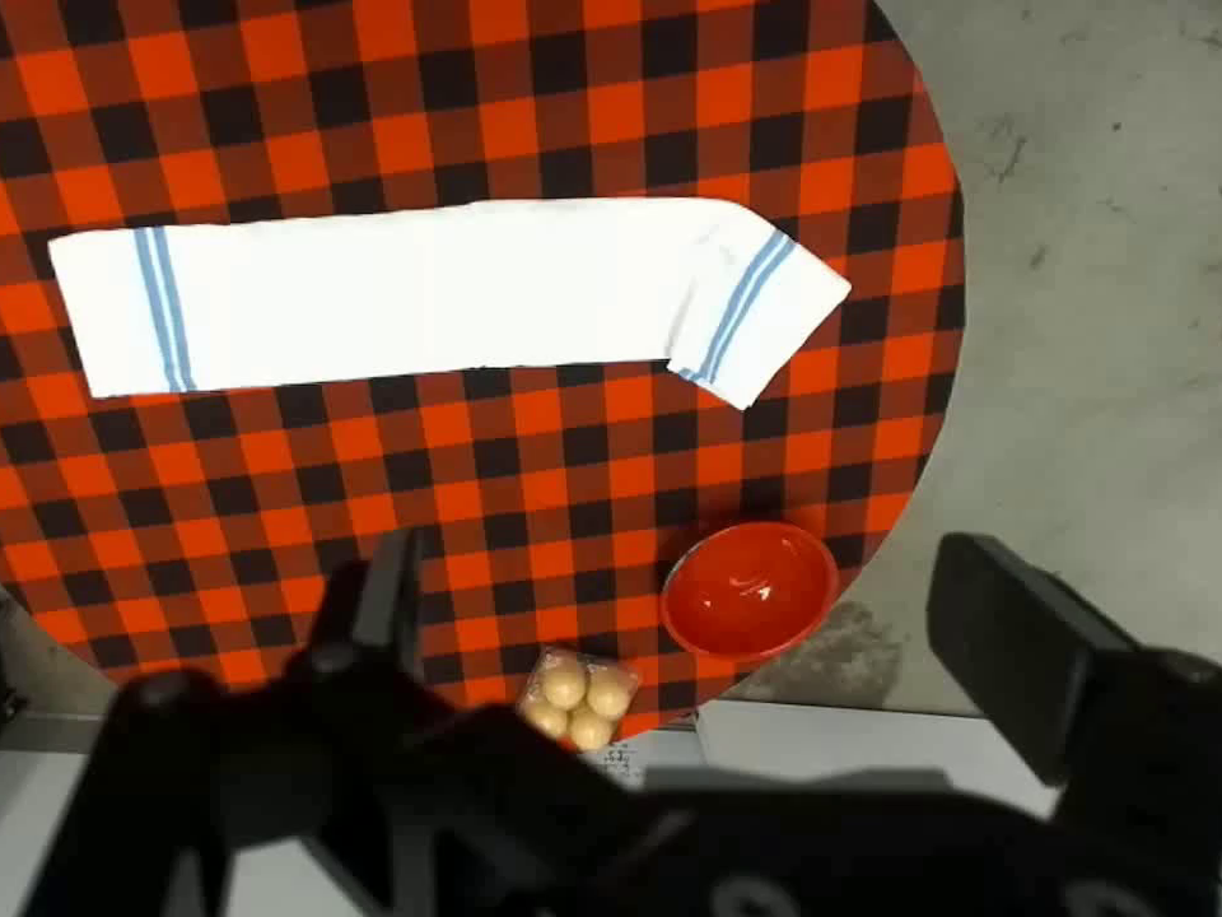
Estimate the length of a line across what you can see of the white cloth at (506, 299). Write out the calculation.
Actual size ≈ 62.8 cm
Endpoints: (62, 291), (837, 305)
Apparent size = sqrt((837 - 62)^2 + (305 - 291)^2) = 775 px
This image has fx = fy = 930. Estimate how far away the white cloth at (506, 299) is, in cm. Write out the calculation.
Depth = focal length * actual size / apparent size = 930 * 62.8 / 775 = 75.4 cm
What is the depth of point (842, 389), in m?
0.820
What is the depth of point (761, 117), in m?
0.700
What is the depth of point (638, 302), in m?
0.768
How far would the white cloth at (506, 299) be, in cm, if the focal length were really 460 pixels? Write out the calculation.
Depth = focal length * actual size / apparent size = 460 * 62.8 / 775 = 37.3 cm
